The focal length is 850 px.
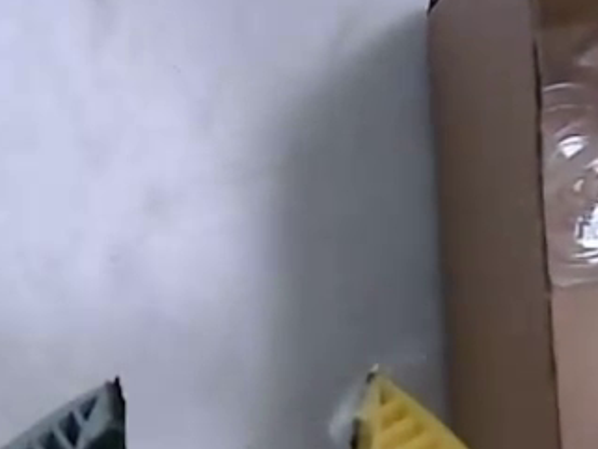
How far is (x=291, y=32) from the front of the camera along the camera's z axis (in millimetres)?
174

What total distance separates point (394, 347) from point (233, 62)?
0.213 feet

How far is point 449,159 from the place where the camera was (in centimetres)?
16.4

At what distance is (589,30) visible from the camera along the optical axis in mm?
180

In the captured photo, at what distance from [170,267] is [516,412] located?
6.9cm

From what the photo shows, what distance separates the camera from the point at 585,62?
0.180 meters

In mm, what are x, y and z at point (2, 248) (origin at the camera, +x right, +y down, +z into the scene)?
(-58, 5, 159)

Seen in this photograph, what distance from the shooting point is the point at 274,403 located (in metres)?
0.166

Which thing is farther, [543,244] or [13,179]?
[13,179]

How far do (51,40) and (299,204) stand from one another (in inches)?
2.33

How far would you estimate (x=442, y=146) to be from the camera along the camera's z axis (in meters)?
0.169

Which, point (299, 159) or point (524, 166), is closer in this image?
point (524, 166)

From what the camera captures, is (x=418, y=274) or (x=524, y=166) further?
(x=418, y=274)

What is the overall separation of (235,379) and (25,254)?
0.158 feet

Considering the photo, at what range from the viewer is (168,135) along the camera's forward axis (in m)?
0.168

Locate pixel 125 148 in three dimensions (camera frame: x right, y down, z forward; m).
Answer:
(-0.034, -0.015, 0.166)

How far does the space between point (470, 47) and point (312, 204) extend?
41 millimetres

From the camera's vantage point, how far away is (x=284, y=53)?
0.174 metres

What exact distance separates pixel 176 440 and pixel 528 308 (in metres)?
0.072

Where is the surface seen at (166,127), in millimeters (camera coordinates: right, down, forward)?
(-26, -19, 168)

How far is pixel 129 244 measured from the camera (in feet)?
0.538
